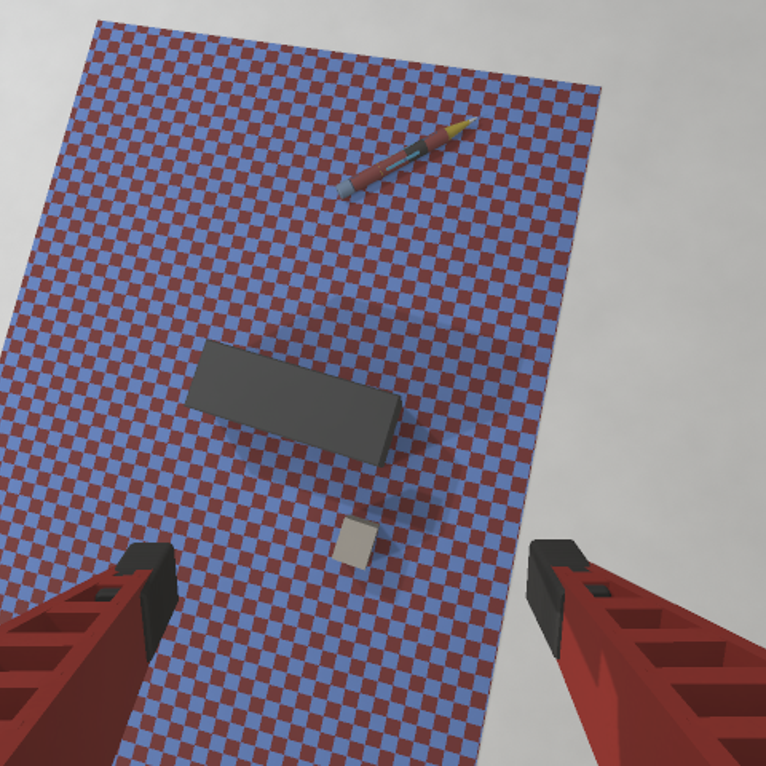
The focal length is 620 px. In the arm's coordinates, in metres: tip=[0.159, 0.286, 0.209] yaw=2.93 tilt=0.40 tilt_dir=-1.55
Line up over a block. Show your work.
Block: at (356, 541)
Going straight down, the gripper lands at: (392, 503)
Error right in the picture ~ -0.022 m
Error up in the picture ~ -0.021 m
Picture right, in the arm's axes = (cos(yaw), sin(yaw)) = (cos(2.93), sin(2.93)) = (-0.978, 0.210)
Picture up, in the arm's axes = (-sin(yaw), cos(yaw)) = (-0.210, -0.978)
Move = error right * picture right + error up * picture up = -0.022 * (-0.978, 0.210) + (-0.021) * (-0.210, -0.978) = (0.026, 0.016) m
Target = tip + move = (0.159, 0.286) + (0.026, 0.016) = (0.185, 0.302) m
Distance to move = sqrt(0.026**2 + 0.016**2) = 0.031 m
Lined up before the move (within 0.02 m)? 0.031 >= 0.02, so no
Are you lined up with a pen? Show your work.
Pen: at (399, 158)
Going straight down, the gripper lands at: (392, 503)
Error right in the picture ~ 0.009 m
Error up in the picture ~ 0.233 m
Picture right, in the arm's axes = (cos(yaw), sin(yaw)) = (cos(2.93), sin(2.93)) = (-0.978, 0.210)
Picture up, in the arm's axes = (-sin(yaw), cos(yaw)) = (-0.210, -0.978)
Move = error right * picture right + error up * picture up = 0.009 * (-0.978, 0.210) + 0.233 * (-0.210, -0.978) = (-0.058, -0.226) m
Target = tip + move = (0.159, 0.286) + (-0.058, -0.226) = (0.101, 0.060) m
Distance to move = sqrt((-0.058)**2 + (-0.226)**2) = 0.233 m
Lined up (within 0.02 m)? 0.233 >= 0.02, so no
